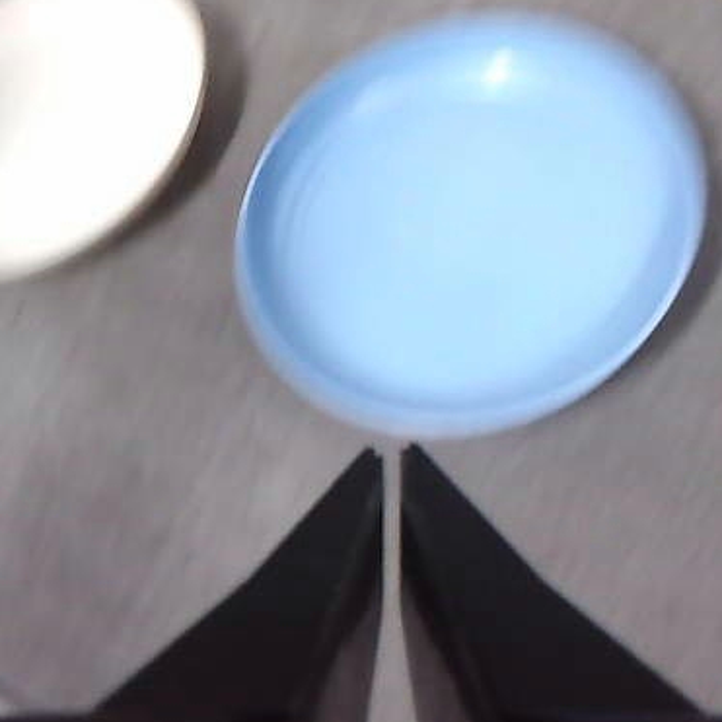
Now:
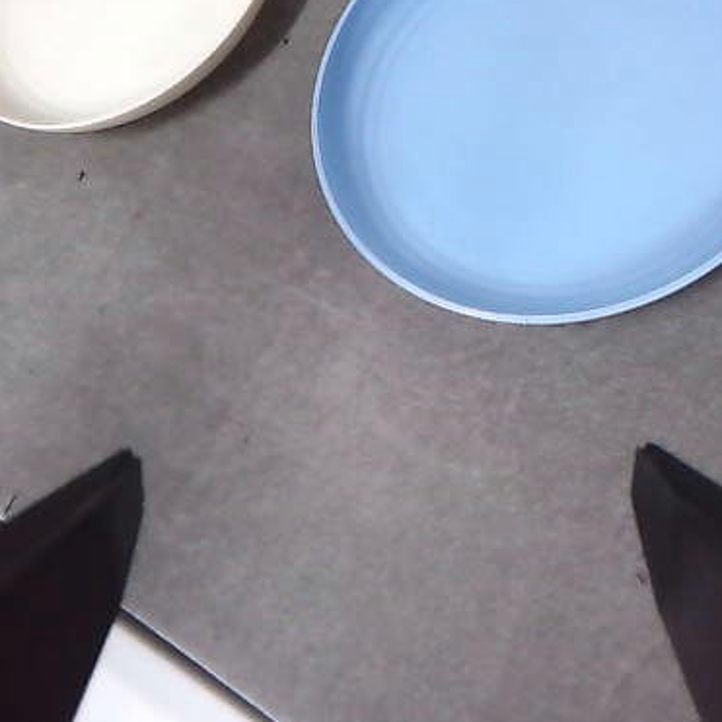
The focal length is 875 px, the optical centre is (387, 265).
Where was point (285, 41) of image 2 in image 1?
[214, 176]
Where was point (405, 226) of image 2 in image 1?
[332, 344]
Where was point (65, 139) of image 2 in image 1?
[0, 281]
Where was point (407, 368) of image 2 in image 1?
hidden
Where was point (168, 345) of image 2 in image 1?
[106, 475]
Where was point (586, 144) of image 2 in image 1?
[495, 259]
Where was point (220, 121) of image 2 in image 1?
[154, 253]
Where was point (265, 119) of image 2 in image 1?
[197, 249]
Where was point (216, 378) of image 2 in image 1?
[155, 505]
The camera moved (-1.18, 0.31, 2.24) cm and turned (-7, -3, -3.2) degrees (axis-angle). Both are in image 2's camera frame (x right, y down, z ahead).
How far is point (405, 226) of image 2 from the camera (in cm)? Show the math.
In image 1: (332, 344)
Lens distortion: small
Corrected for the turn = (332, 344) rotated by (7, 3, 3.2) degrees = (377, 235)
Shift in x = 377 - 405 = -28 px
Pixels from centre = 377 - 387 = -10 px
Depth = (focal length * move right - pixels from centre * move ahead) / shift = (875 * (-1.18) - (-10) * 2.24) / (-28) = (-1032.5 - (-22.4)) / (-28) = -1010.1 / (-28) = 36.1 cm
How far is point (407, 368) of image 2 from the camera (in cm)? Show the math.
In image 1: hidden, so can't triangulate
Depth by eye ~ 35.2 cm
